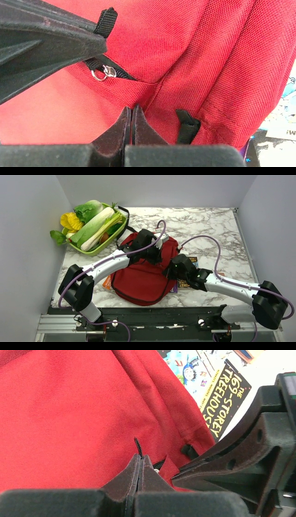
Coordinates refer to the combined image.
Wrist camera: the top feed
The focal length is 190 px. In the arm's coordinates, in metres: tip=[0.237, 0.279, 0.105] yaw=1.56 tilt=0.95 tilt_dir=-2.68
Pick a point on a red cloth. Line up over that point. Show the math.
Red cloth: pixel (188, 27)
Going straight down, the gripper lands at: (142, 109)
Error right in the picture: about 0.044 m
Error up in the picture: about 0.058 m
Picture right, in the arm's axes = (cos(yaw), sin(yaw)) = (cos(1.56), sin(1.56)) = (0.011, 1.000)
Picture up, in the arm's axes = (-sin(yaw), cos(yaw)) = (-1.000, 0.011)
Move = error right * picture right + error up * picture up = 0.044 * (0.011, 1.000) + 0.058 * (-1.000, 0.011) = (-0.058, 0.045) m
Goal = tip + move = (0.237, 0.279) + (-0.058, 0.045) = (0.179, 0.324) m
Length of the move = sqrt((-0.058)^2 + 0.045^2) = 0.073 m
Lined up before moving (within 0.02 m)? 0.073 >= 0.02, so no
